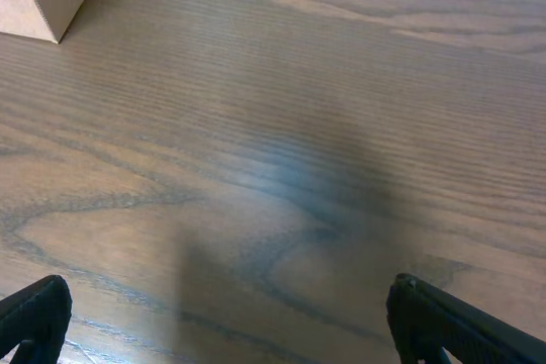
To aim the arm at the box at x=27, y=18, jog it 136 millimeters left and 80 millimeters up.
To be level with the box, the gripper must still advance 174 millimeters.
